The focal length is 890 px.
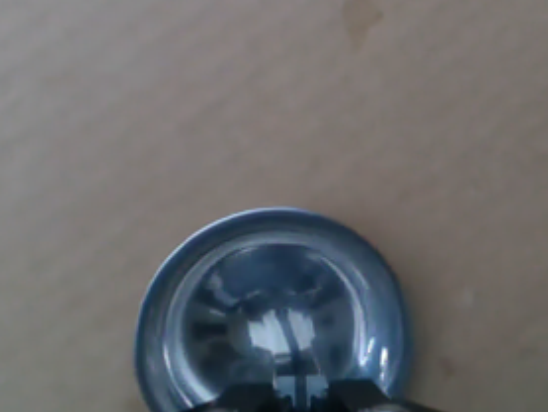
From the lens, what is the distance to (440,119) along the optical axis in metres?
0.26

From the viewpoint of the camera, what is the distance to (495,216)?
0.27 meters

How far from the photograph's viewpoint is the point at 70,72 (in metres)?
0.25

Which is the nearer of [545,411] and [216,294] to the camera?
[216,294]

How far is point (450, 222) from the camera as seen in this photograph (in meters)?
0.27

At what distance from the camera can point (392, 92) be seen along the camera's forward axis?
25.6cm

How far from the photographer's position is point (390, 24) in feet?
0.83

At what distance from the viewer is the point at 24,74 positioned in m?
0.25

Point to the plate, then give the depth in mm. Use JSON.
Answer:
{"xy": [270, 317], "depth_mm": 245}

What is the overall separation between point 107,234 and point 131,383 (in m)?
0.04

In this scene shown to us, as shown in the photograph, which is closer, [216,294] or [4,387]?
[216,294]

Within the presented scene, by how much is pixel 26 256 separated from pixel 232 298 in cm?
6.2

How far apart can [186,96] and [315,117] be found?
0.122 feet

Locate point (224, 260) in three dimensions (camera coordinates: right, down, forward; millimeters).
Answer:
(-13, 15, 242)

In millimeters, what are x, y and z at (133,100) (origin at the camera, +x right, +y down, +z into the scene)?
(-39, -30, 252)

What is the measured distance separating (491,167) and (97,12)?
0.12m

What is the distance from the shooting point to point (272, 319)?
0.24 meters
